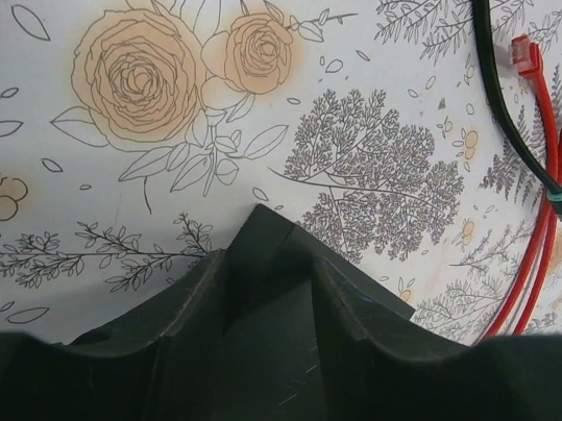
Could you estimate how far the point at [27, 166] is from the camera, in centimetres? It's roughly 11.1 centimetres from the lens.
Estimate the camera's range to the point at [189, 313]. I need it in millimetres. It's 89 millimetres away.
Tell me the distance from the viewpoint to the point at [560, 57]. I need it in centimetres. 25.0 centimetres or so.
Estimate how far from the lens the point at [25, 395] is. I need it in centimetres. It's about 3.4 centimetres away.
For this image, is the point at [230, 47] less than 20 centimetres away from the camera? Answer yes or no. yes
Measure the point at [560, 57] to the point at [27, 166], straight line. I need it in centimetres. Best guess: 28.9 centimetres.
